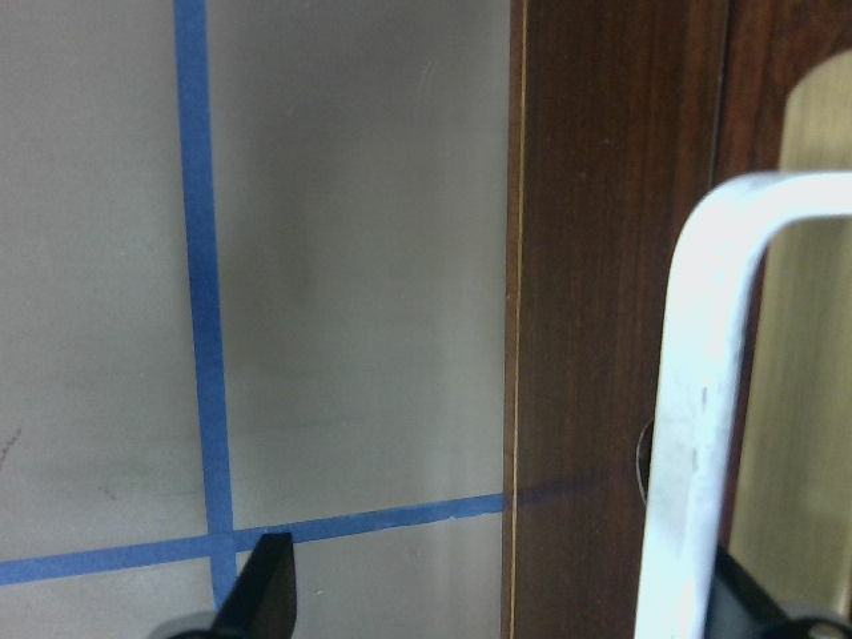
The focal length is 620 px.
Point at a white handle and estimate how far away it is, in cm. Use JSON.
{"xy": [726, 236], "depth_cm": 10.5}
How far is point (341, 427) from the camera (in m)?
0.26
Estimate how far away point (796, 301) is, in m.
0.12
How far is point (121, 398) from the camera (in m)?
0.23
